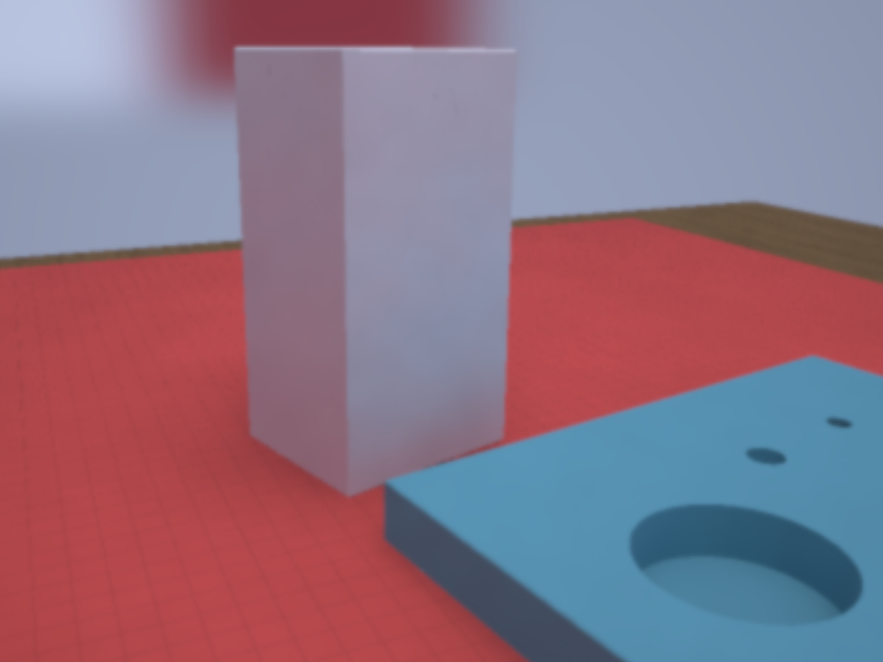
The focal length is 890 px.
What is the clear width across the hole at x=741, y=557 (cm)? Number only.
5

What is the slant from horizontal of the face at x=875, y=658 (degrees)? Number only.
0

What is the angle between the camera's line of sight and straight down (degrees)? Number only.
73

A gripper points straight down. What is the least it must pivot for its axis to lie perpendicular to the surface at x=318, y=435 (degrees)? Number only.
90

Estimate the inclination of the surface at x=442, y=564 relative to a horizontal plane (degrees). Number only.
90

